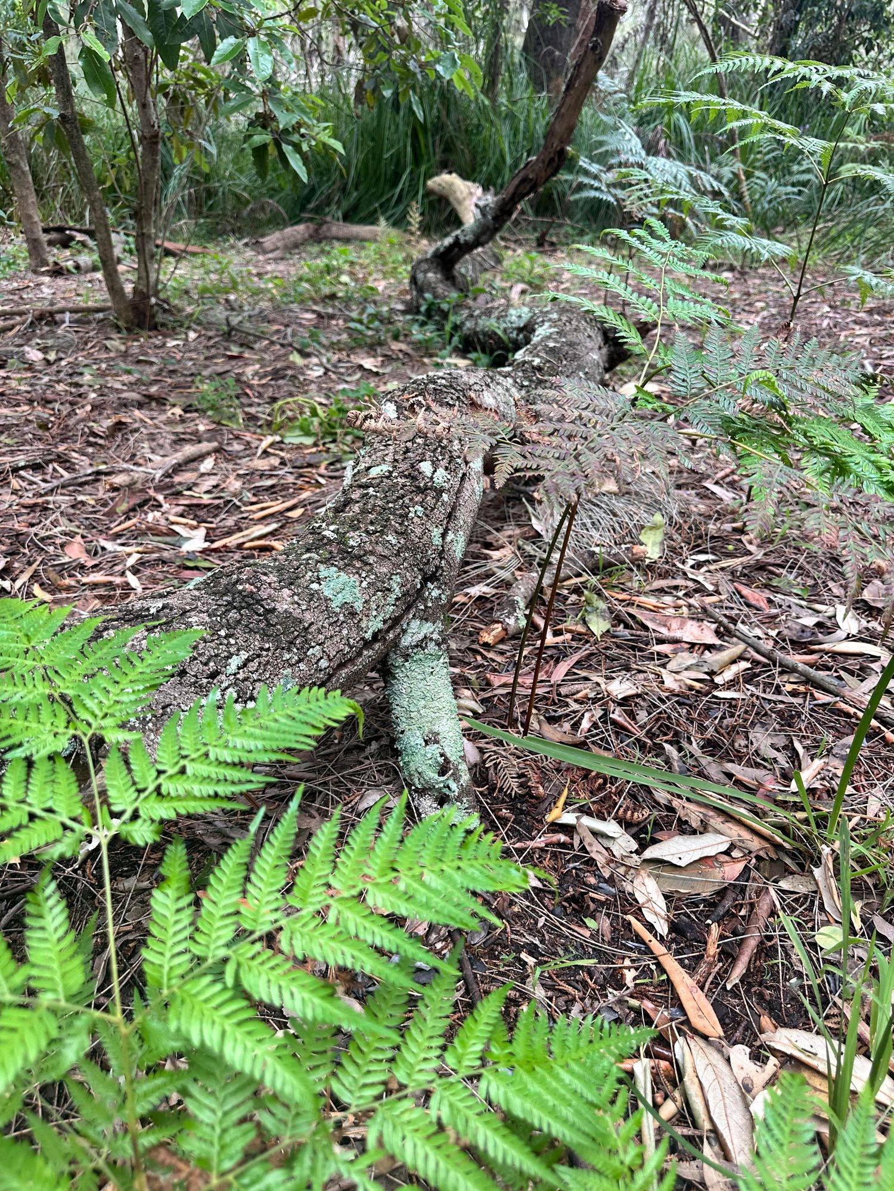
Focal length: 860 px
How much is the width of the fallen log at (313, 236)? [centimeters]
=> 10.0
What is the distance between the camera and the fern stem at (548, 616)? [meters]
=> 1.099
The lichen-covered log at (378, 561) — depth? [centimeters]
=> 122.0
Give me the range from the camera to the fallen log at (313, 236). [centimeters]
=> 425.4
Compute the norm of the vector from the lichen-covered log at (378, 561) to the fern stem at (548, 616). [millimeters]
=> 268
